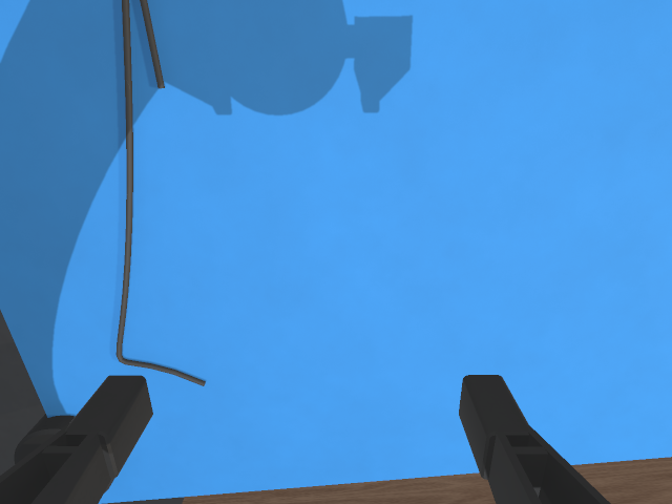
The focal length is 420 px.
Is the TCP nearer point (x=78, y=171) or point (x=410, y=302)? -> point (x=410, y=302)
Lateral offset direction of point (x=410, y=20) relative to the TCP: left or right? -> right
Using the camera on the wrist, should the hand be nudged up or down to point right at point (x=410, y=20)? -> up
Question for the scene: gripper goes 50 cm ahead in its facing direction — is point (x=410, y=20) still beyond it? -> no
